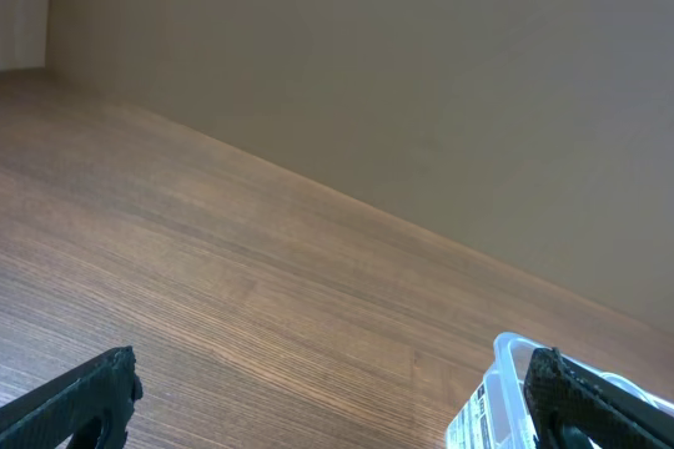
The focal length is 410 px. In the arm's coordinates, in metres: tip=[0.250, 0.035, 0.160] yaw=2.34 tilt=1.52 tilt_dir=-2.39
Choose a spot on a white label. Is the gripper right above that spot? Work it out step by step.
White label: at (471, 425)
Going straight down, the gripper lands: below the image
Gap right in the image ≈ 0.155 m
Gap up in the image ≈ 0.109 m
Image right, in the arm's axes = (cos(yaw), sin(yaw)) = (cos(2.34), sin(2.34)) = (-0.696, 0.718)
Image up, in the arm's axes = (-sin(yaw), cos(yaw)) = (-0.718, -0.696)
Move = gap right × image right + gap up × image up = 0.155 × (-0.696, 0.718) + 0.109 × (-0.718, -0.696) = (-0.186, 0.035) m
Target = tip + move = (0.250, 0.035) + (-0.186, 0.035) = (0.064, 0.070) m
Distance to move = √((-0.186)² + 0.035²) = 0.189 m
Lined up (within 0.02 m)? 0.189 ≥ 0.02, so no
